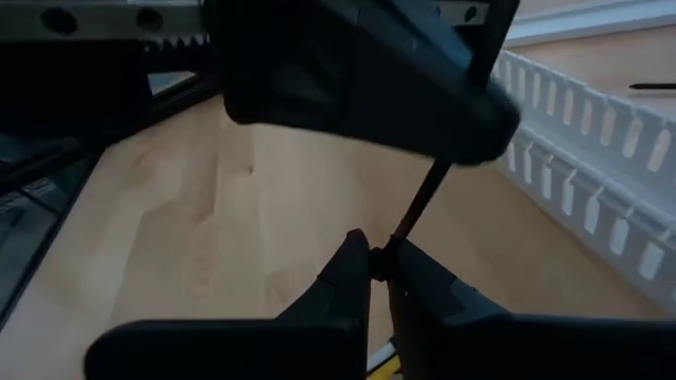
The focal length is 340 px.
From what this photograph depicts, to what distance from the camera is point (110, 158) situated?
1.333 ft

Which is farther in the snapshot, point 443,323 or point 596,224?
point 596,224

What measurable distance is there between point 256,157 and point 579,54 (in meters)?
0.266

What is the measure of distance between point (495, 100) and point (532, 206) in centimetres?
14.5

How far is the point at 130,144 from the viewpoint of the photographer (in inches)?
16.43

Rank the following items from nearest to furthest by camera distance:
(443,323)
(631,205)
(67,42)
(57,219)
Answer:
1. (443,323)
2. (67,42)
3. (631,205)
4. (57,219)

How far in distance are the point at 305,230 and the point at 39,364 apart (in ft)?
0.645

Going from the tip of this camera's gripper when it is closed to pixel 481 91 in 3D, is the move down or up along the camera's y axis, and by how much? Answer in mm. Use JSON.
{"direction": "up", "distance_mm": 38}

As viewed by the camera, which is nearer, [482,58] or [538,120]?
[482,58]

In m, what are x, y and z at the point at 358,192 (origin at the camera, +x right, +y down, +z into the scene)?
(0.014, 0.001, 0.234)

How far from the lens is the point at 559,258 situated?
0.165m

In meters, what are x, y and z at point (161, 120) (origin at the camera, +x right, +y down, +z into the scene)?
(-0.225, -0.090, 0.434)

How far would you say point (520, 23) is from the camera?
0.965 feet

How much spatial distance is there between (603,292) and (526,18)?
9.72 inches

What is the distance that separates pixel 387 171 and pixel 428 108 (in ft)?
0.546

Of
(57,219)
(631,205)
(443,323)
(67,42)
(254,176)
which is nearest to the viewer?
(443,323)

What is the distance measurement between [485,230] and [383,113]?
0.443ft

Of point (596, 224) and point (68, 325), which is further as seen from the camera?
point (68, 325)

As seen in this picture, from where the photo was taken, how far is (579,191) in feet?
0.537

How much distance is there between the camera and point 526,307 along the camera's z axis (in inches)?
6.07

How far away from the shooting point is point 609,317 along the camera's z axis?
14.3 centimetres

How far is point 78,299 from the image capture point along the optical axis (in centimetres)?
25.9

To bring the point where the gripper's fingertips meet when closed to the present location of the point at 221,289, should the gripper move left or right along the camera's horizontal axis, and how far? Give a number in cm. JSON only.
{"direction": "left", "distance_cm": 8.5}

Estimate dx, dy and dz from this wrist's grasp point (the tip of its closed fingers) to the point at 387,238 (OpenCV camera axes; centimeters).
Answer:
(1.8, 0.9, 9.2)

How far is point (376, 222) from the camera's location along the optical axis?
21.2 cm

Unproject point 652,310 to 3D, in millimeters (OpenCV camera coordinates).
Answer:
(129, 49, 140)

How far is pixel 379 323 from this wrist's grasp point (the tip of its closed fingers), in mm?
77
